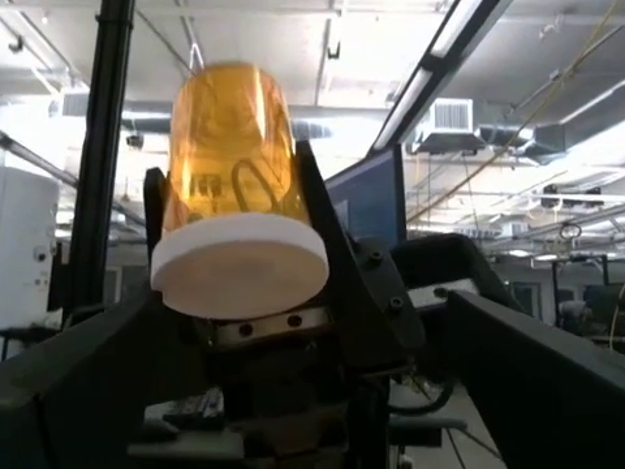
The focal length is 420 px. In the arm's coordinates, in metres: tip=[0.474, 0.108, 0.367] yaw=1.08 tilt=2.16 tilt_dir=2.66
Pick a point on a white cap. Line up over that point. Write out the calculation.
White cap: pixel (238, 266)
Where the gripper would land: (306, 309)
Offset right in the image ≈ -0.017 m
Offset up in the image ≈ -0.013 m, after correcting for the viewing angle (in raw pixels, the point is above the landing spot)
Image right, in the arm's axes = (cos(yaw), sin(yaw)) = (cos(1.08), sin(1.08)) = (0.471, 0.882)
Image up, in the arm's axes = (-sin(yaw), cos(yaw)) = (-0.882, 0.471)
Move = offset right × image right + offset up × image up = -0.017 × (0.471, 0.882) + (-0.013) × (-0.882, 0.471) = (0.003, -0.021) m
New position = tip + move = (0.474, 0.108) + (0.003, -0.021) = (0.477, 0.087) m
Length of the move = √(0.003² + (-0.021)²) = 0.021 m
Already lined up (within 0.02 m)? 0.021 ≥ 0.02, so no
